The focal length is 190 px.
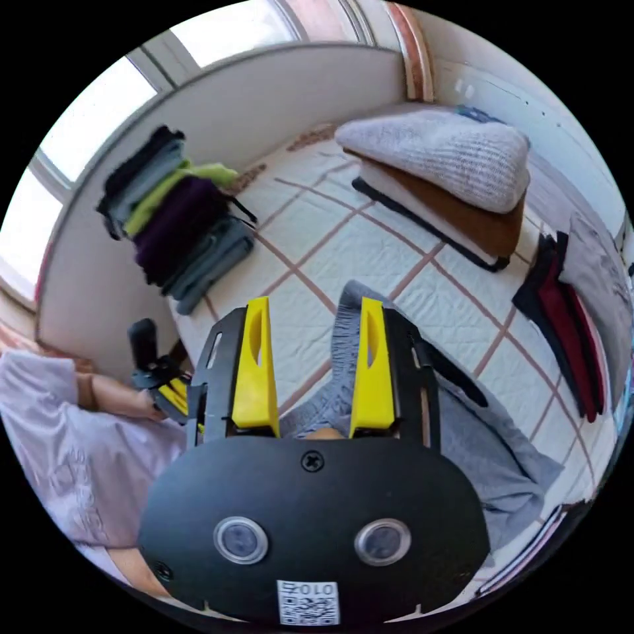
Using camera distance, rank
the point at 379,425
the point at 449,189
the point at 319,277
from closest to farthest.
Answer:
the point at 379,425, the point at 449,189, the point at 319,277

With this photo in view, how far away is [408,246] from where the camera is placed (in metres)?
0.31

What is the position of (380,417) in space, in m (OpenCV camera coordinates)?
(0.023, 0.035, 0.061)

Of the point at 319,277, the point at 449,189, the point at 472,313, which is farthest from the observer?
the point at 319,277

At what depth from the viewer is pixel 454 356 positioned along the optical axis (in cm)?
23.5

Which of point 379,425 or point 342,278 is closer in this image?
point 379,425

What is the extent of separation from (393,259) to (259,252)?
307 mm

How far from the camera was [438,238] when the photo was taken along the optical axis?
29.5 cm

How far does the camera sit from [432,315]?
26.4 centimetres

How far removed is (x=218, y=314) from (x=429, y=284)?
1.440ft

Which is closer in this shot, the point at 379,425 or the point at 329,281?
the point at 379,425

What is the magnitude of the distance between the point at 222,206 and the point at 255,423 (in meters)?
0.44

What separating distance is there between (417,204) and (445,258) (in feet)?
0.37

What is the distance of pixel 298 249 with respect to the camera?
1.266ft

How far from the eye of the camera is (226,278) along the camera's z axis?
1.410 feet

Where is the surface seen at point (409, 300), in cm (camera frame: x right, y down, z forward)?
(15.2, -3.7, 28.2)

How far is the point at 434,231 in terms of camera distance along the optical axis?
0.29 metres

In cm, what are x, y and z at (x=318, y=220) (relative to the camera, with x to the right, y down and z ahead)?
(0.3, -23.8, 39.7)

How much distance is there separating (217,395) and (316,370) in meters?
0.23

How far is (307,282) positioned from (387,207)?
0.820 ft

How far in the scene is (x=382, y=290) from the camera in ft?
0.99

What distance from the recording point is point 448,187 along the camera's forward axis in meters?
0.18
